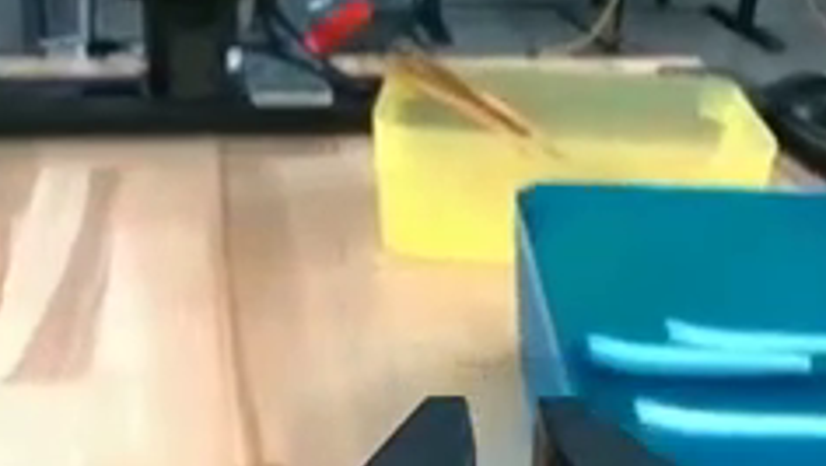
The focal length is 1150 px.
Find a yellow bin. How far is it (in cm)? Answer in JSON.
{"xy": [659, 110], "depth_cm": 62.2}
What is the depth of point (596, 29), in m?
4.51
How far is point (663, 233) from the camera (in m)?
0.46
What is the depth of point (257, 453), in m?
0.39
